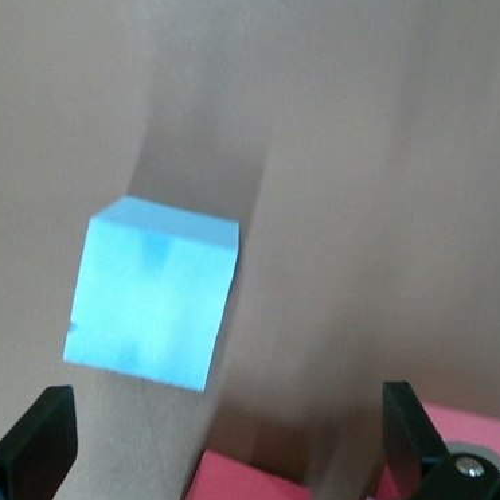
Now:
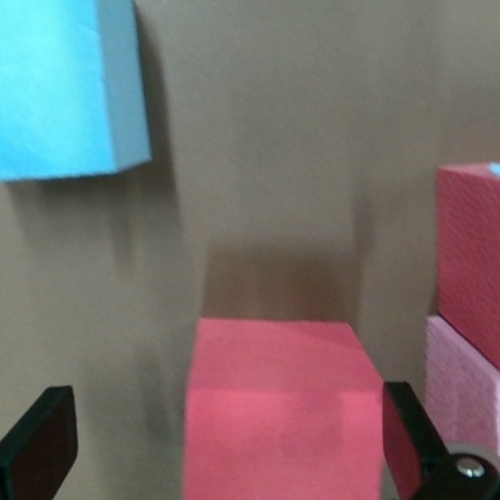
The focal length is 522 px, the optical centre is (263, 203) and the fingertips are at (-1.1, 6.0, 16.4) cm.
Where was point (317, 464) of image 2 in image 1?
out of view
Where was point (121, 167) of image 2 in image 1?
[206, 378]
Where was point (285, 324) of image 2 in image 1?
[266, 476]
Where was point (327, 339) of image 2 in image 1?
out of view
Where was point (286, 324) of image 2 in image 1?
[267, 476]
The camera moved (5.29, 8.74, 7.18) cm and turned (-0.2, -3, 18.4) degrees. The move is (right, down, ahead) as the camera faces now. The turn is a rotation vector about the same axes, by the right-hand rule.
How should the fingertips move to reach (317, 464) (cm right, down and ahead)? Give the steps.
In image 1: out of view, so can't triangulate
Estimated depth ≈ 15.3 cm
Right of the camera = (x - centre x) * depth / focal length = (317 - 263) * 15.3 / 522 = 1.6 cm
Down from the camera = (y - centre y) * depth / focal length = (464 - 203) * 15.3 / 522 = 7.7 cm
Offset = (right, down, depth) - fingertips = (1.6, 7.7, 15.3) - (-1.1, 6.0, 16.4) = (2.7, 1.7, -1.1) cm
If I closed now, would that point be between the fingertips? maybe
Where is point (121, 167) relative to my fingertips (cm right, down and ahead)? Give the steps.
In image 1: (206, 378)
Lens distortion: small
Without the rotation = (206, 378) rotated by (0.2, 3, -18.4) degrees = (291, 380)
Parallax in y = 380 - 167 = 213 px
Pixels from centre = 380 - 203 = 177 px
Depth = (focal length * move down - pixels from centre * move ahead) / parallax = (522 * 8.74 - 177 * 7.18) / 213 = (4562.28 - 1270.86) / 213 = 3291.42 / 213 = 15.5 cm
Right of the camera = (x - centre x) * depth / focal length = (121 - 263) * 15.5 / 522 = -4.2 cm
Down from the camera = (y - centre y) * depth / focal length = (167 - 203) * 15.5 / 522 = -1.1 cm
Offset = (right, down, depth) - fingertips = (-4.2, -1.1, 15.5) - (-1.1, 6.0, 16.4) = (-3.1, -7.1, -0.9) cm
If I closed now, would that point be between the fingertips? no
